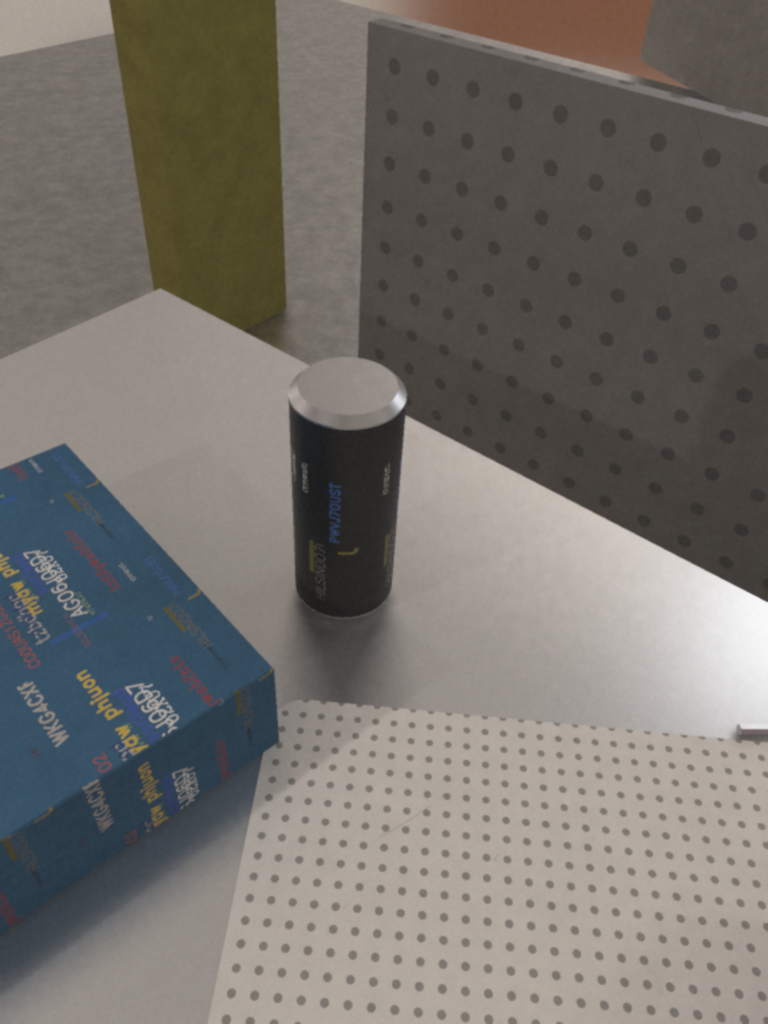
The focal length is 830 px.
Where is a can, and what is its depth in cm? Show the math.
Location: (345, 483)
Edges: (292, 488), (399, 488)
Span in pixels = 399 - 292 = 107 px
Actual span ≈ 5.1 cm
Distance from the camera = focal length × actual span / span in pixels = 830 × 5.1 / 107 = 39.6 cm
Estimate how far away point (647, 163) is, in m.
0.66
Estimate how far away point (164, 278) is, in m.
2.15
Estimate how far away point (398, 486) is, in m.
0.40
